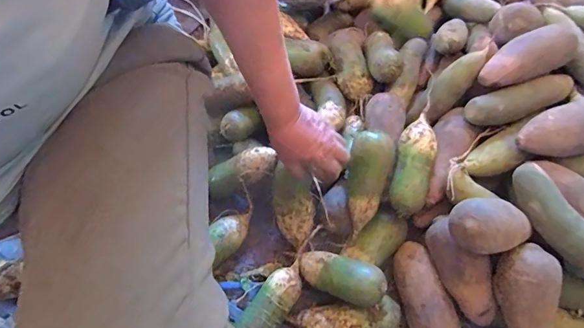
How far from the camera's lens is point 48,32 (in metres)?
0.196

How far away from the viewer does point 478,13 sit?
0.762 metres

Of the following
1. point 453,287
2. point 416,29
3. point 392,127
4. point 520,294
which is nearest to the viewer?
point 520,294

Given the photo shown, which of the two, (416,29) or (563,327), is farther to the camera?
(416,29)

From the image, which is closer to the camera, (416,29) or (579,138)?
(579,138)

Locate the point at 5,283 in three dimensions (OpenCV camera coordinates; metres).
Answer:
(-0.391, 0.163, 0.550)

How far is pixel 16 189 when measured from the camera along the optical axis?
0.293 meters

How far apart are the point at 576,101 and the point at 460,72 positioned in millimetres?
167

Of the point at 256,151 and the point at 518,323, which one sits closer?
the point at 518,323

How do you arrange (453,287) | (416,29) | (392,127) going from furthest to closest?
1. (416,29)
2. (392,127)
3. (453,287)

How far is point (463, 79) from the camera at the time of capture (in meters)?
0.637

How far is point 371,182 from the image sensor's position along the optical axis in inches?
22.87

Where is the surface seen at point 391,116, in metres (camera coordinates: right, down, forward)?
(0.160, -0.076, 0.633)

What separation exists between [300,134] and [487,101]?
1.028 feet

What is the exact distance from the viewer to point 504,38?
0.649 m

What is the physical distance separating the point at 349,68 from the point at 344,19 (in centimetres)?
20.1

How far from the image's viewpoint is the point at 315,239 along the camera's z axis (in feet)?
2.208

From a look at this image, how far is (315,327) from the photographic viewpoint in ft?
1.844

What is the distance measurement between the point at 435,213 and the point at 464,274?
0.325ft

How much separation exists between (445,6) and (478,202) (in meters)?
0.524

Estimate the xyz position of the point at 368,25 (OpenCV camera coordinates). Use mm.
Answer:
(160, -288, 816)

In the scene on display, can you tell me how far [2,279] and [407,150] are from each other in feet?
1.963

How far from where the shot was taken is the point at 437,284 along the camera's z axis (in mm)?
578
